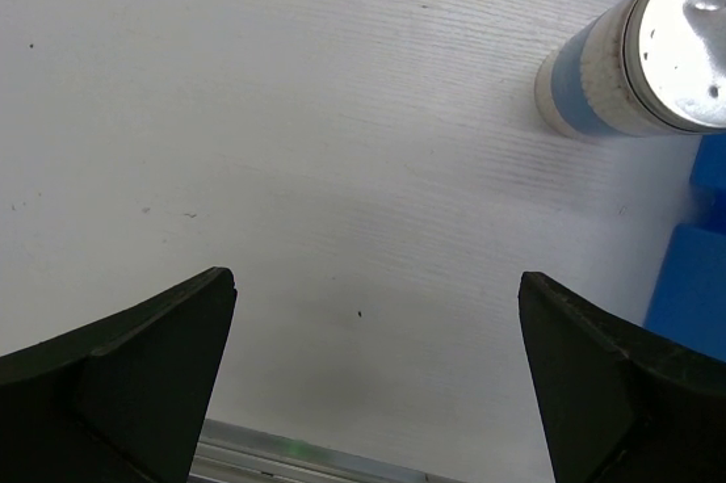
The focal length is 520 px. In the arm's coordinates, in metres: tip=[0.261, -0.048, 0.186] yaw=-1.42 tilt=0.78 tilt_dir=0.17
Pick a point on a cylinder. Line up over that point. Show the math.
Cylinder: at (709, 47)
Spot straight below the gripper: (392, 221)
Error right in the image: about 0.105 m
Error up in the image: about 0.071 m
Image right, in the arm's axes = (cos(yaw), sin(yaw)) = (cos(-1.42), sin(-1.42)) = (0.150, -0.989)
Image up, in the arm's axes = (-sin(yaw), cos(yaw)) = (0.989, 0.150)
Move = error right * image right + error up * image up = 0.105 * (0.150, -0.989) + 0.071 * (0.989, 0.150) = (0.086, -0.093) m
New position = tip + move = (0.261, -0.048) + (0.086, -0.093) = (0.347, -0.141) m
Length of the move = sqrt(0.086^2 + (-0.093)^2) = 0.127 m
Lined up to begin with (within 0.02 m)? 0.127 >= 0.02, so no
